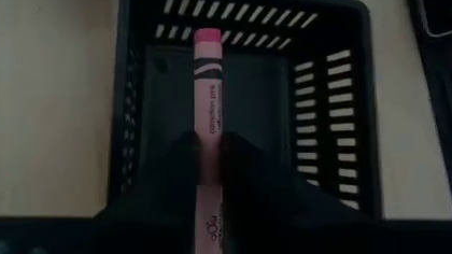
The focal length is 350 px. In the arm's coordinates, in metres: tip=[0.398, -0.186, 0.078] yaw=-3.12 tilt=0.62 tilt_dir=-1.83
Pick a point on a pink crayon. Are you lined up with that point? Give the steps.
Pink crayon: at (208, 108)
Where the gripper would land, going straight down: (170, 160)
Offset right in the image ~ -0.002 m
Offset up in the image ~ 0.012 m
Image right, in the arm's axes = (cos(yaw), sin(yaw)) = (cos(-3.12), sin(-3.12)) = (-1.000, -0.022)
Image up, in the arm's axes = (-sin(yaw), cos(yaw)) = (0.022, -1.000)
Move = offset right * image right + offset up * image up = -0.002 * (-1.000, -0.022) + 0.012 * (0.022, -1.000) = (0.002, -0.012) m
Goal = tip + move = (0.398, -0.186) + (0.002, -0.012) = (0.400, -0.198) m
Distance to move = sqrt(0.002**2 + (-0.012)**2) = 0.012 m
Lined up (within 0.02 m)? 0.012 < 0.02, so yes
